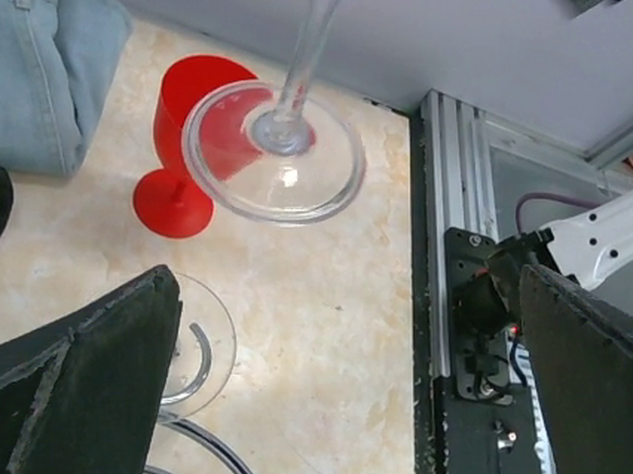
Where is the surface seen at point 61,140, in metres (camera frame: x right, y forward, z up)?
(-0.215, 0.495, 0.082)

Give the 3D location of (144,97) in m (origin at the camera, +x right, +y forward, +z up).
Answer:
(-0.175, 0.596, 0.143)

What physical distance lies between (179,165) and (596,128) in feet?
2.14

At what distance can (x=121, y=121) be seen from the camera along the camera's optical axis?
22.55 inches

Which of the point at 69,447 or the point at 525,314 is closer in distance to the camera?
the point at 69,447

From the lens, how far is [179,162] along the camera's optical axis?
431 millimetres

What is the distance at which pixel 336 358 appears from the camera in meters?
0.56

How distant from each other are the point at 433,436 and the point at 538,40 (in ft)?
1.58

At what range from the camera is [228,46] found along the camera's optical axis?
0.68 meters

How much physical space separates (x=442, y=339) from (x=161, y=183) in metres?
0.32

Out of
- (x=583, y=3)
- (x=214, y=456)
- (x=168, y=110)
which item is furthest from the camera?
(x=214, y=456)

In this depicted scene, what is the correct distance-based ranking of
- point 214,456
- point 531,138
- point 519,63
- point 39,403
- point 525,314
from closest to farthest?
point 39,403, point 525,314, point 214,456, point 519,63, point 531,138

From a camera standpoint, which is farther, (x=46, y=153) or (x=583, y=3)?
(x=46, y=153)

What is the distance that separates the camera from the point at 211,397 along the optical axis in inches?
19.48

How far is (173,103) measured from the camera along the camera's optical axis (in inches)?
16.86

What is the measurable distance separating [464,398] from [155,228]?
0.34 metres

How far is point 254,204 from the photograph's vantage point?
202mm

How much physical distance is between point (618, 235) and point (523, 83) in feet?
1.13

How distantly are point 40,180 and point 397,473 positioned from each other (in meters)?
0.41

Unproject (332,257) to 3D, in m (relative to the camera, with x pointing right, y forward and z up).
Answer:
(0.017, 0.604, -0.021)

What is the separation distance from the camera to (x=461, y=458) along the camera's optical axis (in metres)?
0.56

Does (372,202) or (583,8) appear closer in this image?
(583,8)

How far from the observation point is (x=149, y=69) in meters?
0.61
